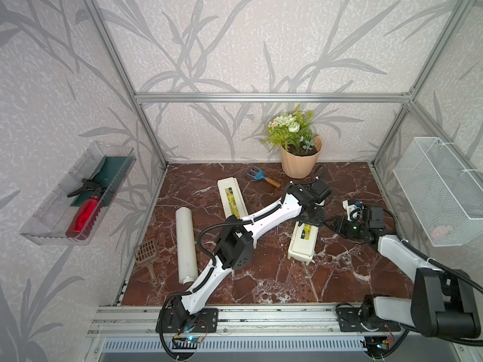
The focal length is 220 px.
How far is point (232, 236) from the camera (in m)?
0.605
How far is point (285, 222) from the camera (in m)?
0.993
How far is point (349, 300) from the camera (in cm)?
79.6
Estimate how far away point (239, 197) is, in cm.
98.0
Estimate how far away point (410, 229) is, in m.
1.005
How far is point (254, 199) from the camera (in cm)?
107.6
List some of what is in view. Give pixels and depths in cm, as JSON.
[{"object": "left plastic wrap roll", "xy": [186, 244], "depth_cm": 88.3}, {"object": "potted green plant", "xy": [301, 152], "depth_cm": 111.1}, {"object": "white wire mesh basket", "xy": [439, 207], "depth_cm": 87.0}]
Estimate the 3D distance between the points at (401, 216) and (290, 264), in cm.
60.3
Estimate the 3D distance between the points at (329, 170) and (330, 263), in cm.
51.1
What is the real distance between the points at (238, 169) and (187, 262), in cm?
53.9
